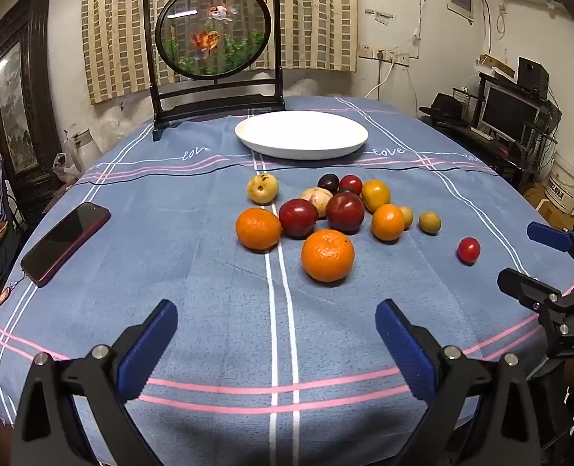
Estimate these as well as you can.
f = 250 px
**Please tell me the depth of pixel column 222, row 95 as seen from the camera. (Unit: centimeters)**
113.1 cm

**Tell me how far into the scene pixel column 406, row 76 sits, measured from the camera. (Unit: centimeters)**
113.4 cm

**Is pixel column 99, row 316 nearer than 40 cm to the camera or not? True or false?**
true

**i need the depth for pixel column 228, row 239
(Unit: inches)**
9.8 in

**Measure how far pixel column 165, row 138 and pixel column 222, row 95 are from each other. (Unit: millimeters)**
814 mm

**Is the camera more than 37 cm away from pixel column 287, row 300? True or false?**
false

